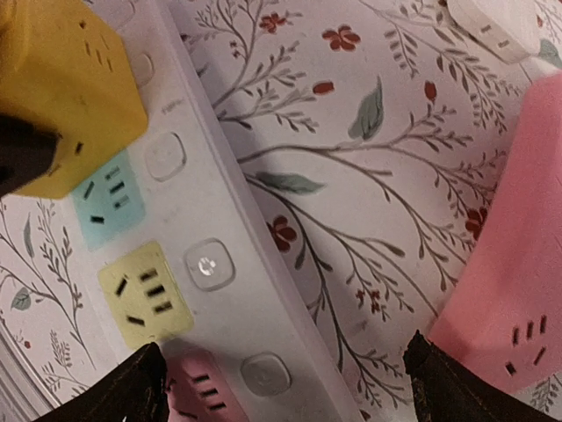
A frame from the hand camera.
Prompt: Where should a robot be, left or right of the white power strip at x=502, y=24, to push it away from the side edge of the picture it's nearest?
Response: Right.

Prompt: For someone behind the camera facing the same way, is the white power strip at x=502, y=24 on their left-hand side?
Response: No.

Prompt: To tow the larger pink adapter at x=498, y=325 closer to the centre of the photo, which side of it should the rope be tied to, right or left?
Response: Left.

